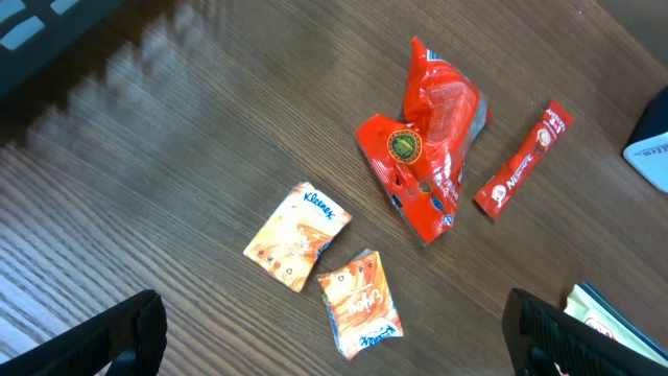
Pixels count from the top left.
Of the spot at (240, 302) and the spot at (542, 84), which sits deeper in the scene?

the spot at (542, 84)

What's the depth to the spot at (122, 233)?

25.3 centimetres

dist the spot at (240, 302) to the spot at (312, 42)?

23.3 centimetres

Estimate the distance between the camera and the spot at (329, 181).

29.6 centimetres

